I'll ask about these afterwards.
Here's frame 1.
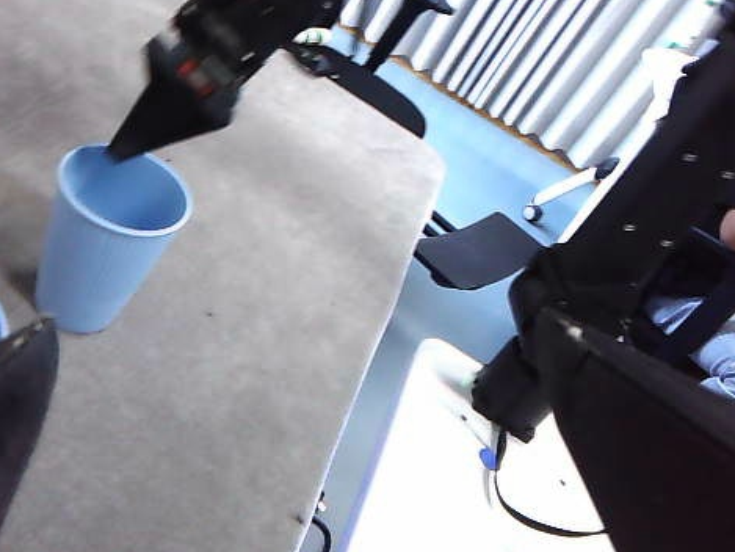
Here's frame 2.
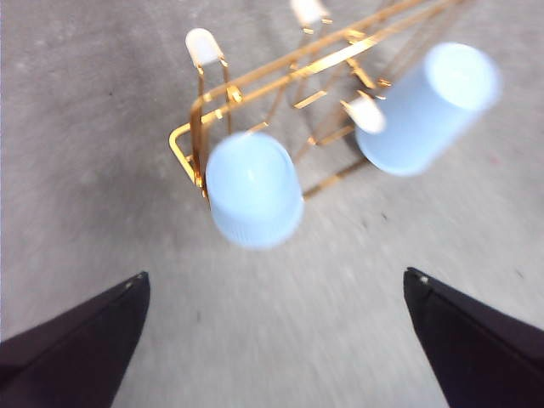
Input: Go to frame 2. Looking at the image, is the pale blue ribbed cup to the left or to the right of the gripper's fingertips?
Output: right
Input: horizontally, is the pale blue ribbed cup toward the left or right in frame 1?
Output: left
